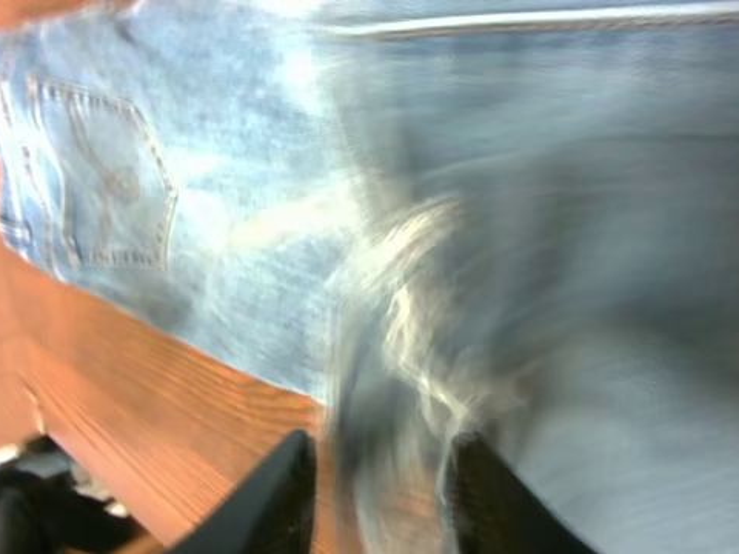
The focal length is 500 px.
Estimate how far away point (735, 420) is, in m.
0.158
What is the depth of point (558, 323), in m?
0.188
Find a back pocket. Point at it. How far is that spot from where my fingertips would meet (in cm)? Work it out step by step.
Where the fingertips would meet: at (379, 458), depth ≈ 9.5 cm
Back pocket: at (116, 200), depth ≈ 37.0 cm
Forward = object depth − fingertip depth = 37.0 − 9.5 = 27.5 cm
Right of the fingertips ≈ -19.7 cm
Down from the fingertips ≈ -9.0 cm
Straight-line distance = √(forward² + right² + down²) = √(27.5² + (-19.7)² + (-9.0)²) = 35.0 cm
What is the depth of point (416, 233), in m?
0.217
